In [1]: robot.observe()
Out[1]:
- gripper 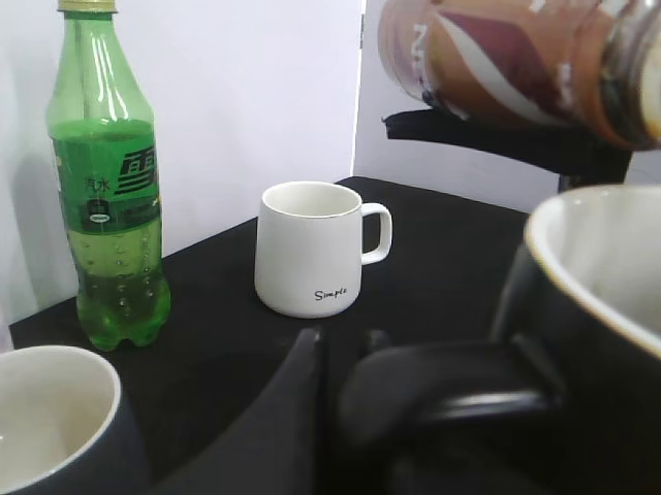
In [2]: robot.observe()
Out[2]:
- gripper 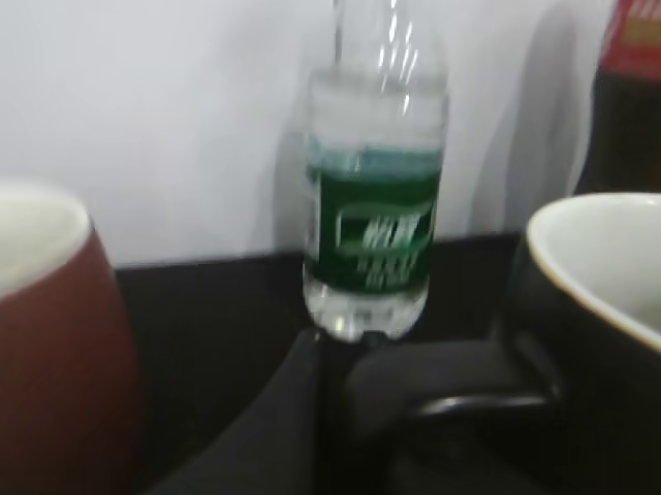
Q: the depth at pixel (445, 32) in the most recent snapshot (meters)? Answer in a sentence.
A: The range from the camera to pixel (445, 32) in the most recent snapshot is 0.272 m.
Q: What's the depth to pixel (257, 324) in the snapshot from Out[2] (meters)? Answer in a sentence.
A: The distance from the camera to pixel (257, 324) in the snapshot from Out[2] comes out to 0.227 m.
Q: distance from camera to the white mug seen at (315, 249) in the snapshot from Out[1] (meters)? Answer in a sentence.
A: Looking through the camera, the white mug seen at (315, 249) in the snapshot from Out[1] is about 0.390 m away.
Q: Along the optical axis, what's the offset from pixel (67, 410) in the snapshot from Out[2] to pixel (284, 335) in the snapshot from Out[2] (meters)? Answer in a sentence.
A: The difference in camera distance, pixel (284, 335) in the snapshot from Out[2] minus pixel (67, 410) in the snapshot from Out[2], is 0.103 m.
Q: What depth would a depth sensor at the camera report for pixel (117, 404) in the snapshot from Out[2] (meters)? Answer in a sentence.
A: The depth at pixel (117, 404) in the snapshot from Out[2] is 0.135 m.
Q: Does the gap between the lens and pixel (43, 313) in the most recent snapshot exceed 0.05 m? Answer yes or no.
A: yes
